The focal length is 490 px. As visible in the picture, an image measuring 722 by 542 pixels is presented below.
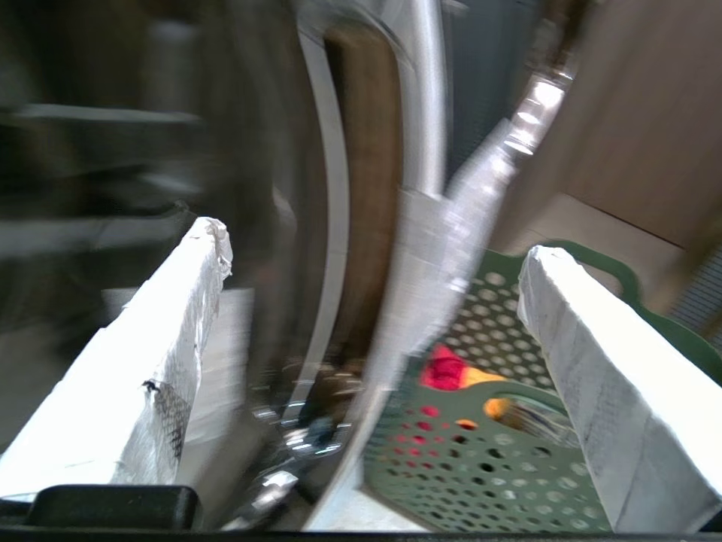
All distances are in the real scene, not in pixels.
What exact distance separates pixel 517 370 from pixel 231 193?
0.555 m

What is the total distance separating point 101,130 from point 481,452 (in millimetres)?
434

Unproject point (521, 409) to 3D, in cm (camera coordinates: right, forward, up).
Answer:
(14.2, 44.2, -12.3)

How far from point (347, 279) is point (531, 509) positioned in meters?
0.308

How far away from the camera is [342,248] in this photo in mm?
459

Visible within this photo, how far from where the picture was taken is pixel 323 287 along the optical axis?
0.481m

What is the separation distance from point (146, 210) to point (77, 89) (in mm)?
84

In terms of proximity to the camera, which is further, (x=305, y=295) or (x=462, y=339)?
(x=462, y=339)

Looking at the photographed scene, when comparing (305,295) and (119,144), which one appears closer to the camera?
(119,144)

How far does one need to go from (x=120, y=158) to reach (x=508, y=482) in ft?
1.515

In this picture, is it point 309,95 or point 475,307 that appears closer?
point 309,95

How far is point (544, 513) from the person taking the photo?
0.509m

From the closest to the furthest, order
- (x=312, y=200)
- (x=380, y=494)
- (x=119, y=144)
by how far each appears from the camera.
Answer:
1. (x=119, y=144)
2. (x=312, y=200)
3. (x=380, y=494)

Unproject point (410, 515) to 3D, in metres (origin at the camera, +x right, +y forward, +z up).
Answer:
(0.061, 0.612, -0.305)

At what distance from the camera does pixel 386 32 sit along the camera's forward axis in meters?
0.340

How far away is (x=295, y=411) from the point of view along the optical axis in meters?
0.582

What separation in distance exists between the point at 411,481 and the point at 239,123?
0.444m

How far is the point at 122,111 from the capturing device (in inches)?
10.15

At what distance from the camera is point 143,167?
28.4 cm

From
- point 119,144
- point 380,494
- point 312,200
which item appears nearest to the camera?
point 119,144

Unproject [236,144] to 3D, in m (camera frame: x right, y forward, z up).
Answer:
(-0.080, 0.306, 0.081)

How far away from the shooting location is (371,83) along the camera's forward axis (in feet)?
1.184

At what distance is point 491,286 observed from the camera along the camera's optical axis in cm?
68.0
